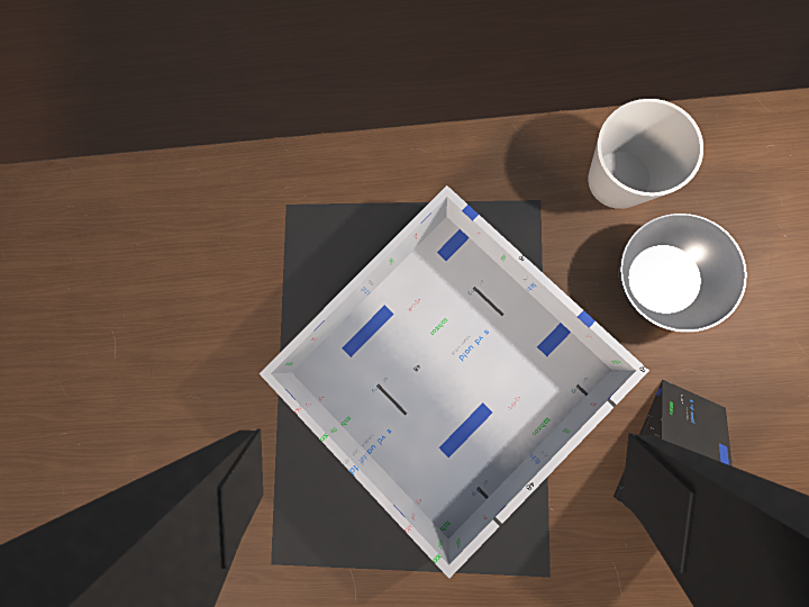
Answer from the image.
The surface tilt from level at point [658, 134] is 80 deg.
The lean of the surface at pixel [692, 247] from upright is 41 deg.
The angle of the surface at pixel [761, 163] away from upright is 90 deg.
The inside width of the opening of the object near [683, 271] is 4 inches.
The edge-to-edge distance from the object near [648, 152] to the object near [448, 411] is 4 inches.
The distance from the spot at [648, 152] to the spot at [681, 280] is 5 inches.
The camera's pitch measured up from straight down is 9 deg.
